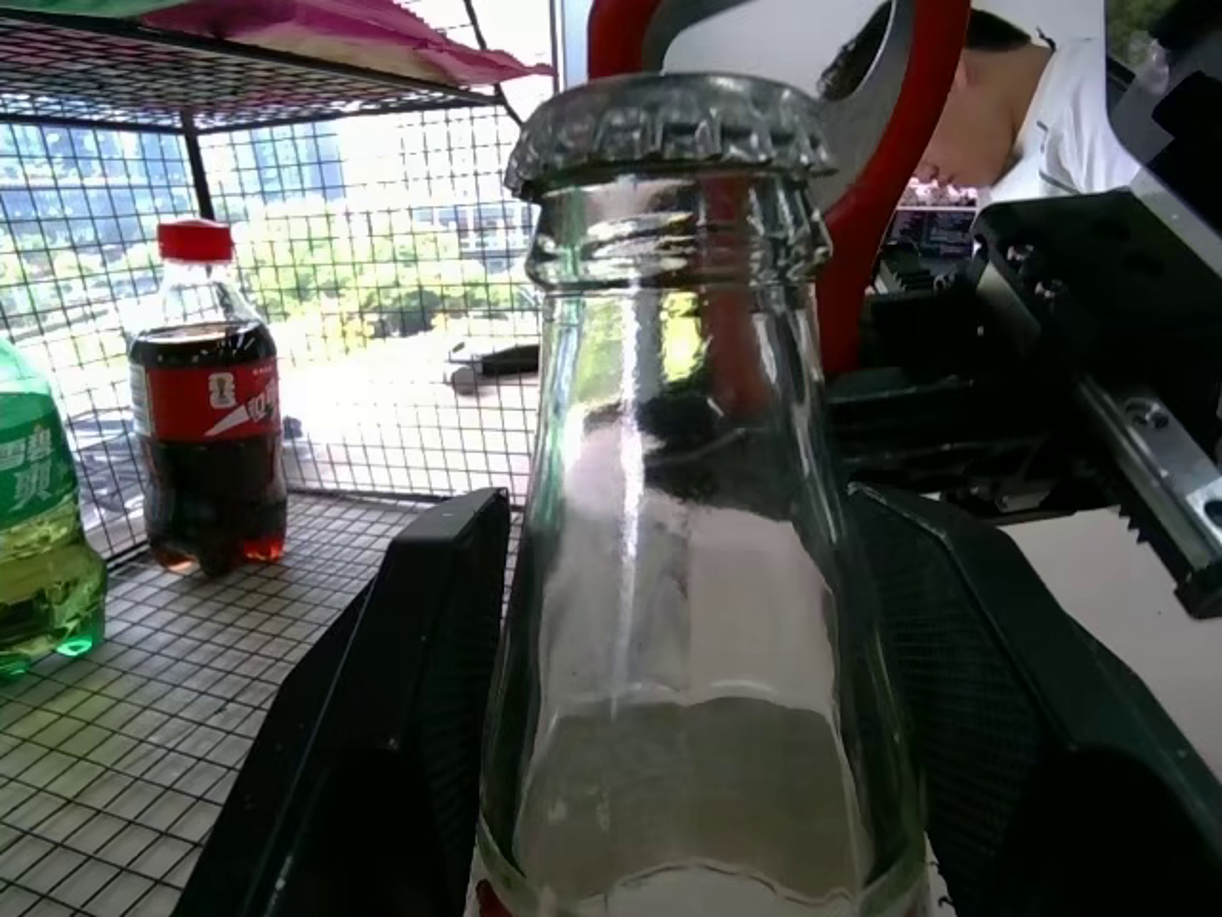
Q1. Name the smaller of the two real objects: the bottle label or the dark cola bottle.
A1. The bottle label

Q2. Picture the camera frozen in place: which way must the dark cola bottle move to reach the horizontal centre of the image?
A2. Right

Q3. In this wrist photo, which way must the bottle label be shifted sideways to sit at the horizontal centre?
A3. Right

